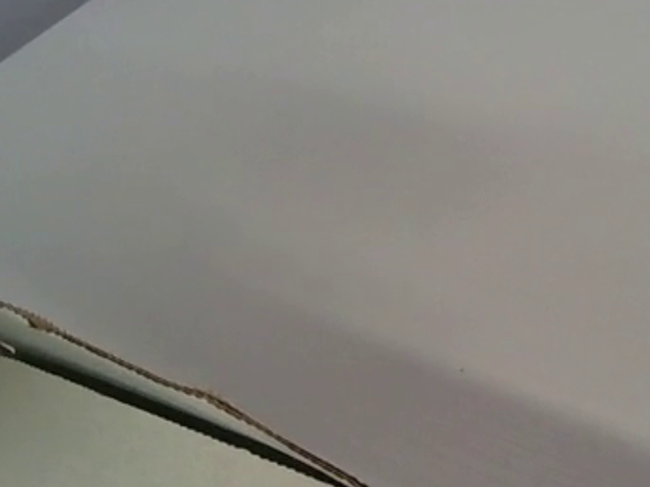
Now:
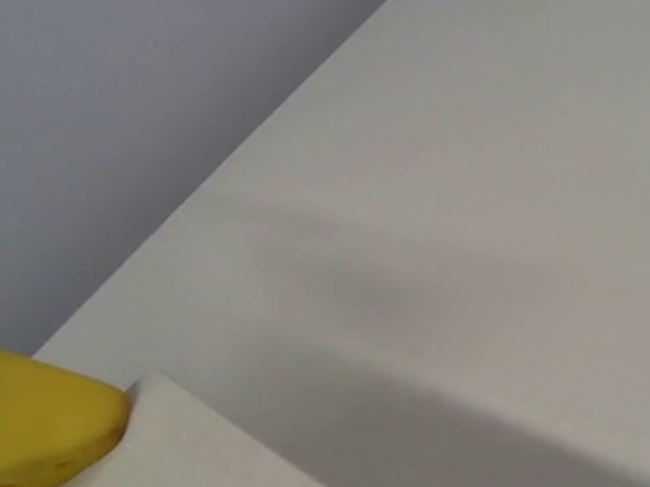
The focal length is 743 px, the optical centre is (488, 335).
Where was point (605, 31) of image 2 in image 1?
[393, 63]
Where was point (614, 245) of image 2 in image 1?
[386, 287]
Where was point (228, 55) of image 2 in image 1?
out of view
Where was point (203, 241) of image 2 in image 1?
out of view
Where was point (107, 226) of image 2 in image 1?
out of view
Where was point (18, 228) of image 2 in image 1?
out of view
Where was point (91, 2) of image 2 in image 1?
out of view
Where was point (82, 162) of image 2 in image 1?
out of view
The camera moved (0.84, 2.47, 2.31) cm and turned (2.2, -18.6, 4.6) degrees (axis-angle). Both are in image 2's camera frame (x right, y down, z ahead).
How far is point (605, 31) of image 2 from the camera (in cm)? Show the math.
Same point in image 1: (393, 63)
Lens distortion: small
Corrected for the turn = (393, 63) rotated by (-2.2, 18.6, -4.6) degrees = (616, 92)
Parallax in y = 92 - 31 = 61 px
Pixels from centre = 92 - 335 = -243 px
Depth = (focal length · move down - pixels from centre · move ahead) / parallax = (743 · 2.47 - (-243) · 2.31) / 61 = (1835.21 - (-561.33)) / 61 = 2396.54 / 61 = 39.3 cm
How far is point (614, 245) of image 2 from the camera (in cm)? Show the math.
Same point in image 1: (386, 287)
Lens distortion: small
Corrected for the turn = (386, 287) rotated by (-2.2, 18.6, -4.6) degrees = (627, 314)
Parallax in y = 314 - 245 = 69 px
Pixels from centre = 314 - 335 = -21 px
Depth = (focal length · move down - pixels from centre · move ahead) / parallax = (743 · 2.47 - (-21) · 2.31) / 69 = (1835.21 - (-48.51)) / 69 = 1883.72 / 69 = 27.3 cm
